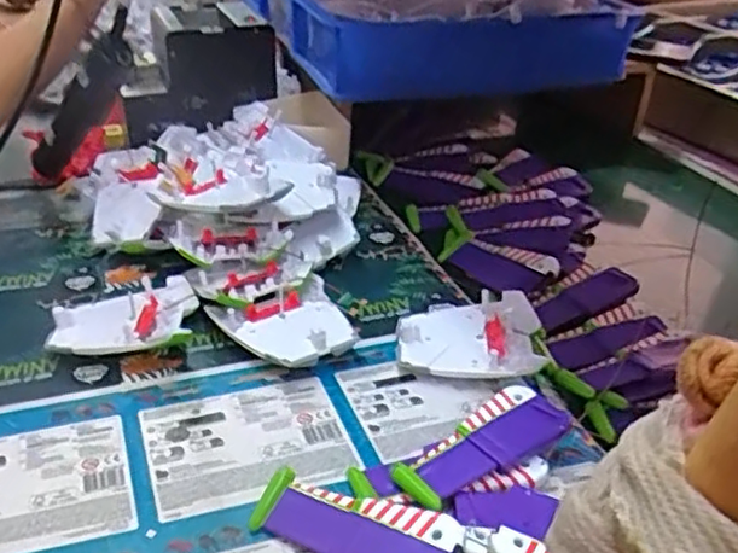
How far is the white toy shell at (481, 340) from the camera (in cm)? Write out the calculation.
Opposite edges: (396, 342), (540, 329)
Real size ~ 11.4 cm
Apparent size = sqrt((540 - 396)**2 + (342 - 329)**2) = 145 px
Focal length ~ 760 px
Depth = focal length * real size / apparent size = 760 * 11.4 / 145 = 59.8 cm
